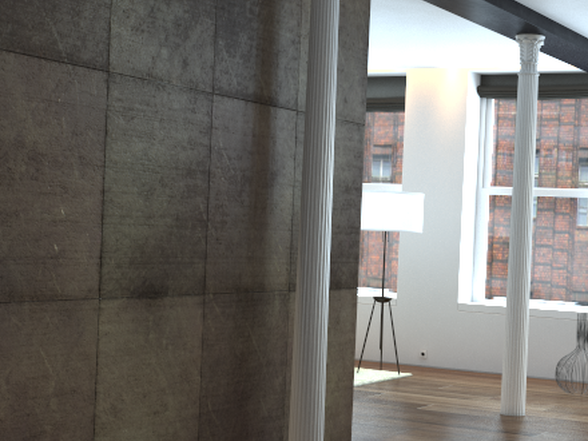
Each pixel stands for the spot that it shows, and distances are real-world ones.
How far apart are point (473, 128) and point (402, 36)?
2210 mm

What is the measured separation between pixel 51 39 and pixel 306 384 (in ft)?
7.57

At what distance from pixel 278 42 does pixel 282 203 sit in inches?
34.5

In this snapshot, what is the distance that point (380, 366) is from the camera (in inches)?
465

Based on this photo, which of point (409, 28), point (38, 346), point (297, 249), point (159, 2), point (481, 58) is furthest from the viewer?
point (481, 58)

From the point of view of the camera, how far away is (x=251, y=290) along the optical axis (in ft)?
20.9

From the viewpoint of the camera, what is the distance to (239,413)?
632 centimetres

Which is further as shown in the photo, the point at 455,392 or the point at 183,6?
the point at 455,392

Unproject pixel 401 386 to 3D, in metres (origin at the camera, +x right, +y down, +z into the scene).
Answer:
(0.94, 1.46, 10.32)

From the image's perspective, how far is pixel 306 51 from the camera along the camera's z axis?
6.74 m

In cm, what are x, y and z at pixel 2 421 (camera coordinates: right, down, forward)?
(-117, 81, 495)

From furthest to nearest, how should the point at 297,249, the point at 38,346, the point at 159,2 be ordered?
the point at 297,249, the point at 159,2, the point at 38,346

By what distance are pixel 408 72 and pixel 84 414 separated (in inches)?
294

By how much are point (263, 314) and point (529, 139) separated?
327cm

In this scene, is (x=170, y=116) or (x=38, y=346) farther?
(x=170, y=116)

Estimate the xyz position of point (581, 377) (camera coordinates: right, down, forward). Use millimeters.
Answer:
(2727, 1493, 10999)

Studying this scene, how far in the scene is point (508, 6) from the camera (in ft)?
26.4

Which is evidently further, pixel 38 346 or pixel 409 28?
pixel 409 28

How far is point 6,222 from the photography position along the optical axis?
494 cm

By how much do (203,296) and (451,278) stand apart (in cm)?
610

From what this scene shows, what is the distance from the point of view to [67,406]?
17.2 feet

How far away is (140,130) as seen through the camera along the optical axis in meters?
5.60

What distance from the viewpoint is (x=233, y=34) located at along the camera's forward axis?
243 inches
